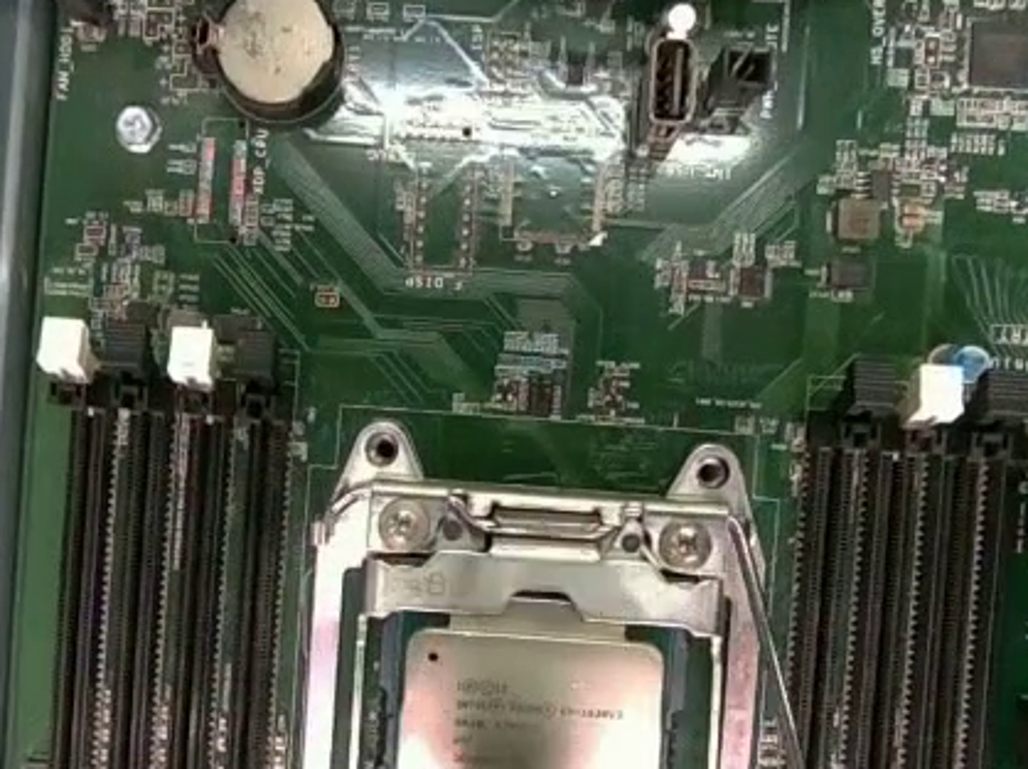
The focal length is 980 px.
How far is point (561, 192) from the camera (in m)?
0.166
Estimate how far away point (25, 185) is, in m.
0.165
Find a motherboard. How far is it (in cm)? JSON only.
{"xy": [549, 283], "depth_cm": 16.6}
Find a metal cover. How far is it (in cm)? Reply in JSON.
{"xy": [532, 713], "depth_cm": 15.8}
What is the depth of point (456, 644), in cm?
15.8
